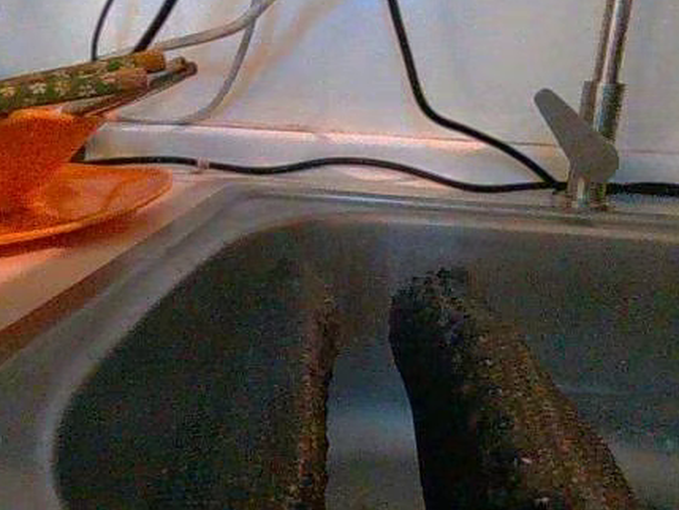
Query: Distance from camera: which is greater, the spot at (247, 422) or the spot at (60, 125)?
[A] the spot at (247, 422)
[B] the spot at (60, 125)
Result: B
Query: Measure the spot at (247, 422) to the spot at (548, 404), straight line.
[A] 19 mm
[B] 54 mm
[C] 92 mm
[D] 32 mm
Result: D
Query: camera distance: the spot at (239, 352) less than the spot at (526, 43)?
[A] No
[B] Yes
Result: B
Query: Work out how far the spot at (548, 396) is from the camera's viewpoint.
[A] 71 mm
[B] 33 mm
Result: A
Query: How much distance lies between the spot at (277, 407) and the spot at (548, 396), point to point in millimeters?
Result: 30 mm.
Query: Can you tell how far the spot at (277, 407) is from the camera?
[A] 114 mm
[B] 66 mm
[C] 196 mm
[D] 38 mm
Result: B
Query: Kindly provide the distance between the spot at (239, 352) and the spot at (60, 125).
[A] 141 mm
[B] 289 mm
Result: B
